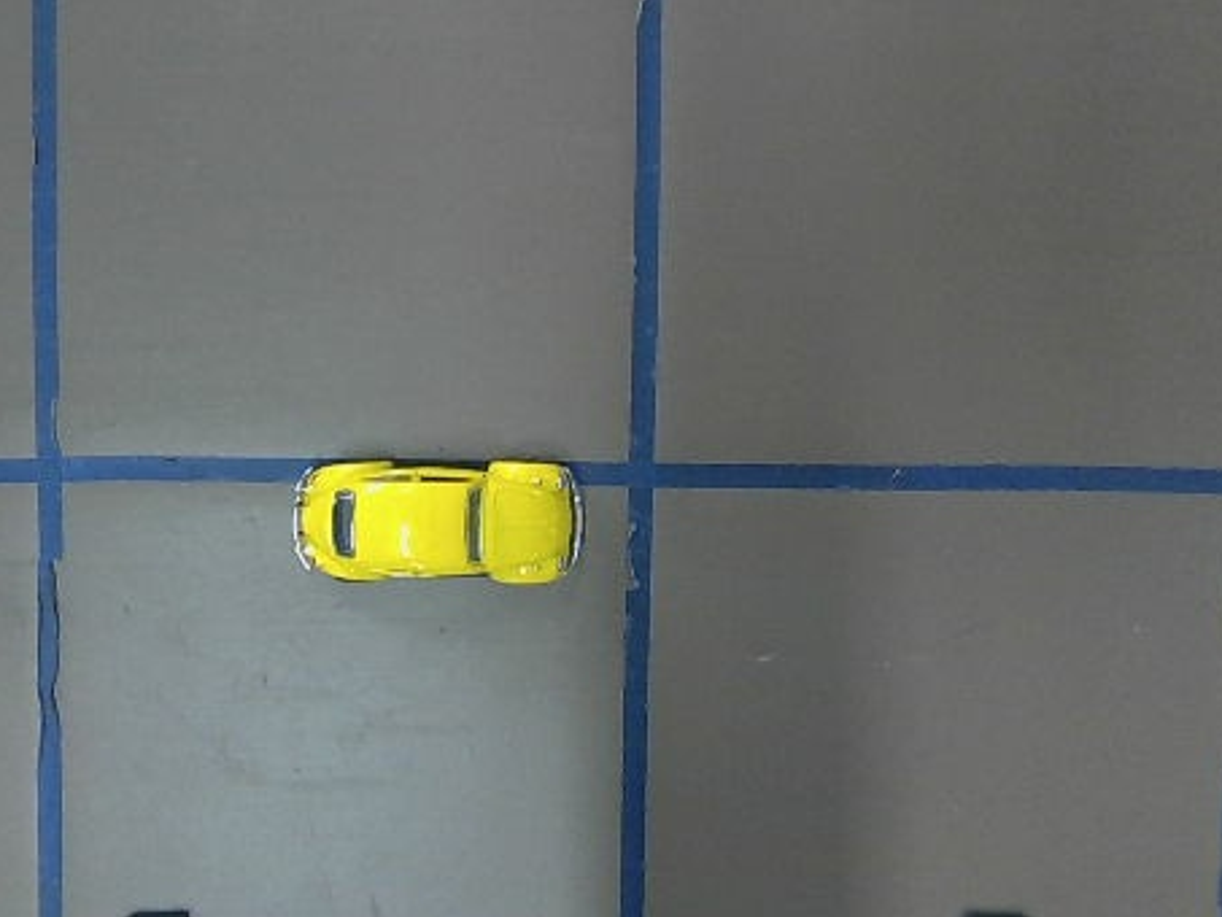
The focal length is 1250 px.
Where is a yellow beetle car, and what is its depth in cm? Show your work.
Position in the image: (373, 521)
Edges: (295, 523), (581, 523)
Span in the image = 581 − 295 = 286 px
Physical span ≈ 11.2 cm
Depth = focal length × physical span ÷ span in the image = 1250 × 11.2 ÷ 286 = 49.0 cm
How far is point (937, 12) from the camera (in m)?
0.486
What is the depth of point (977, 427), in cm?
49.6
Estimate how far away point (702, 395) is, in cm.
50.0
